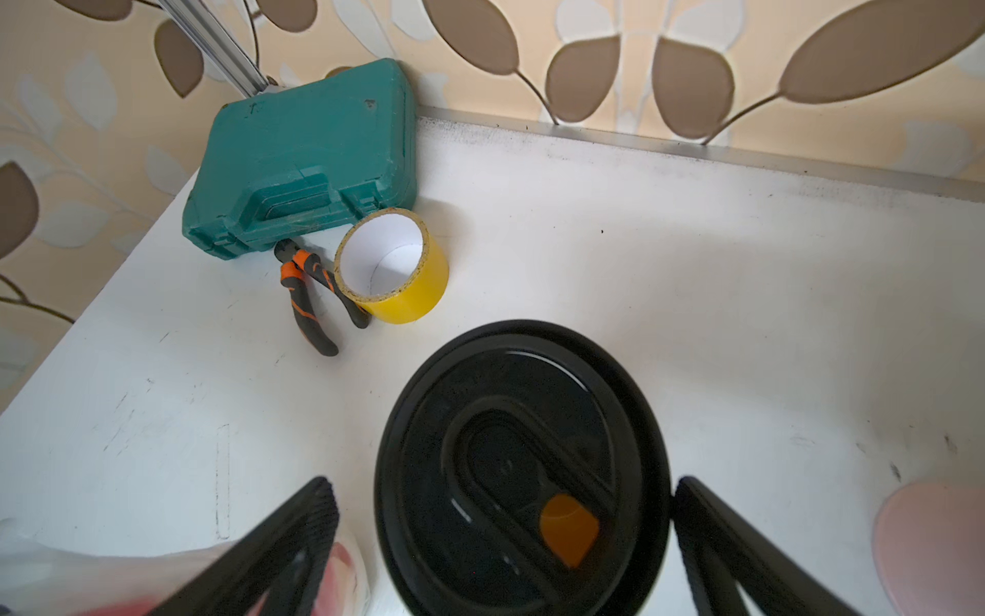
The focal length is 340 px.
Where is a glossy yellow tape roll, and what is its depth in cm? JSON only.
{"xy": [391, 264], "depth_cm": 35.0}
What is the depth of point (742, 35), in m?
0.27
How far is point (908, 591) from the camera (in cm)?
19.5
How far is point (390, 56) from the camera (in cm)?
41.9
